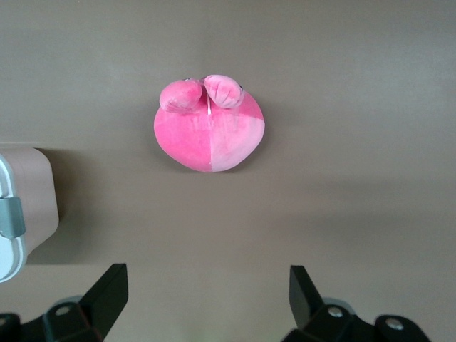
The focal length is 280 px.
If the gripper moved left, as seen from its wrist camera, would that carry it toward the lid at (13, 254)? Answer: Yes
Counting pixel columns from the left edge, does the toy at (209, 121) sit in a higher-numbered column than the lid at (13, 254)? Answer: Yes
